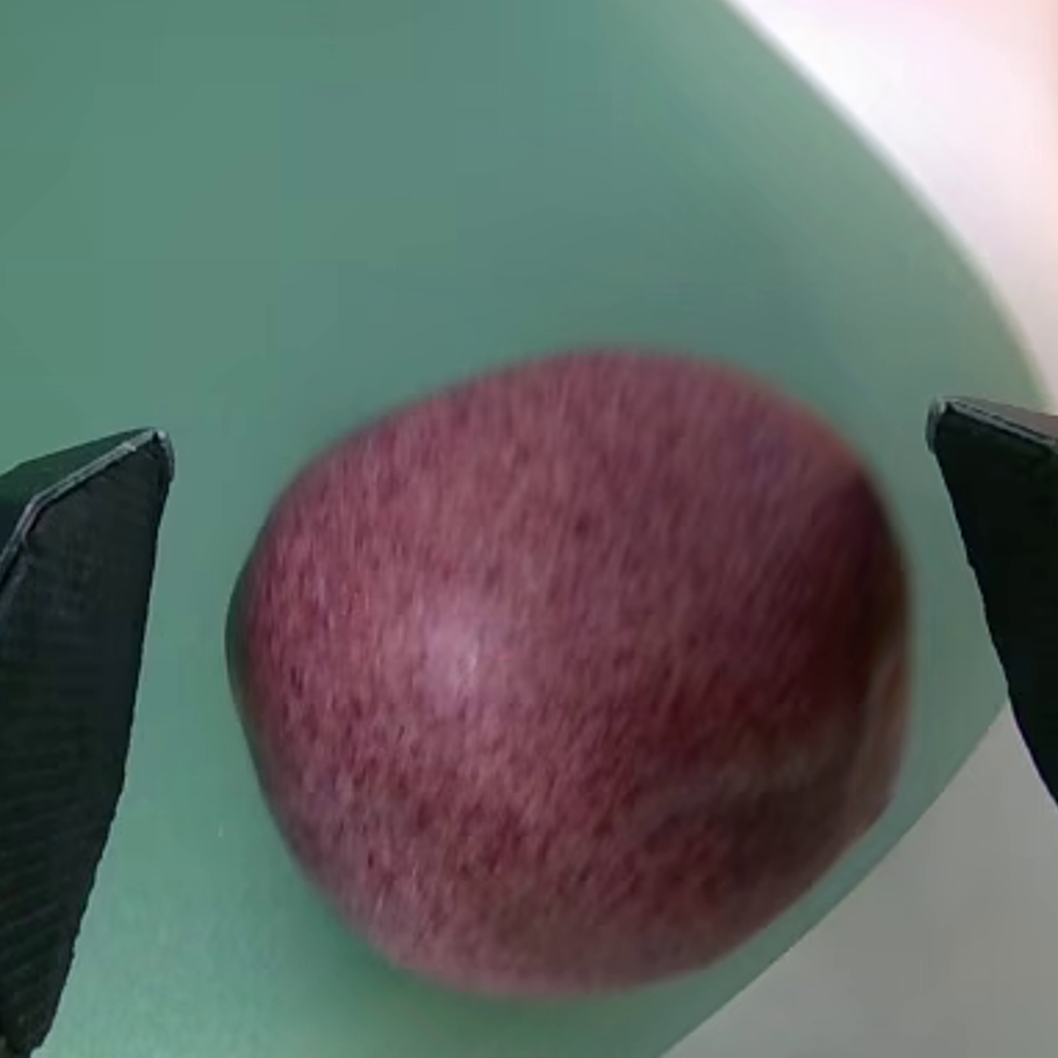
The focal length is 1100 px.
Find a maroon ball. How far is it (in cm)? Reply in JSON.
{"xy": [571, 621], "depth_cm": 8.8}
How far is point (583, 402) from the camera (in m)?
0.097
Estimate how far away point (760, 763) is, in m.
0.087
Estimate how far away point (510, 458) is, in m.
0.095
